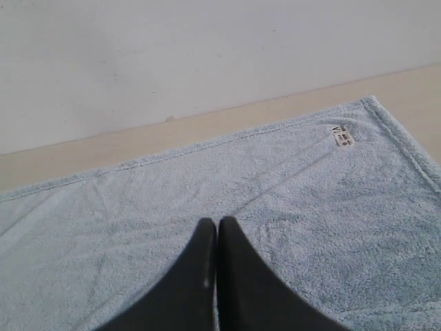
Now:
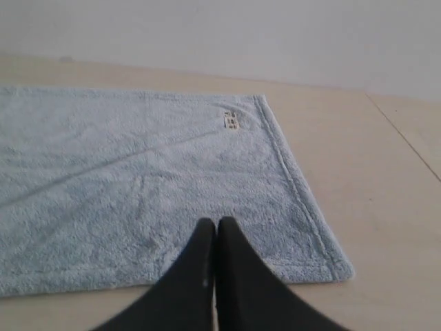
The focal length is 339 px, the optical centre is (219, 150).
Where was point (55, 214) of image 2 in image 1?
hidden
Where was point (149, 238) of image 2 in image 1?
hidden
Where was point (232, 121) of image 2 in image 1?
[344, 136]
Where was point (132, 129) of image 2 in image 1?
[243, 174]
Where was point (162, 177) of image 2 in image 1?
[286, 221]
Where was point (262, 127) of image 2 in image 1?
[382, 133]
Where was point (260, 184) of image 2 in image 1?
[401, 205]
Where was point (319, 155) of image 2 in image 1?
out of view
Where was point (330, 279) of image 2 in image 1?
out of view
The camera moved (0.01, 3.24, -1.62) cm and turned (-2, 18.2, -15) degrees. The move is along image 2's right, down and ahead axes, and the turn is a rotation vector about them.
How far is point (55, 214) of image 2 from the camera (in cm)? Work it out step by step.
In image 1: hidden, so can't triangulate
Estimated depth ~ 31.3 cm
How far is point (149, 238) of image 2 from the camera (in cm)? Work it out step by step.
In image 1: hidden, so can't triangulate
Estimated depth ~ 30.5 cm
